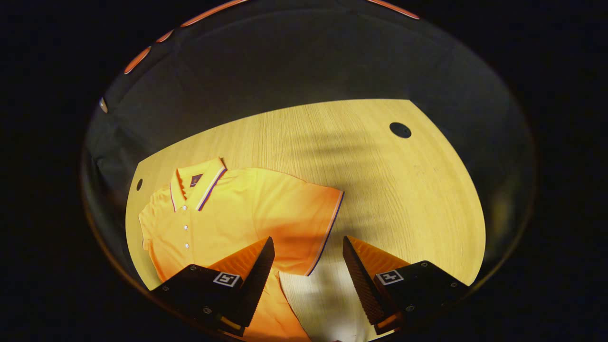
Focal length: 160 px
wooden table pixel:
(403, 190)
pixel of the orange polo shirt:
(237, 213)
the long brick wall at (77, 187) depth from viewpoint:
Long brick wall not visible.
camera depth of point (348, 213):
199 millimetres.
